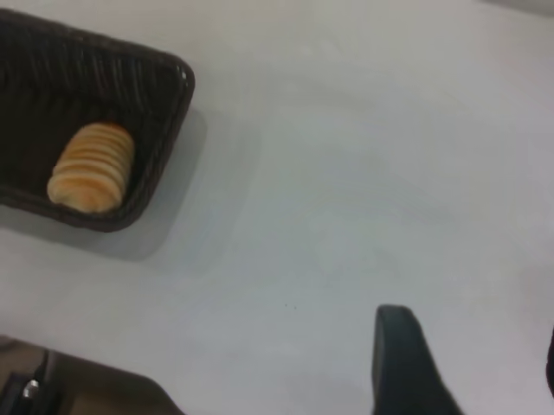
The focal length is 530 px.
how wide would u say the bread at pixel (91, 166) is
No need to be exact.
67 mm
Depth estimate for the basket at pixel (113, 87), please. No need to be exact.
592 mm
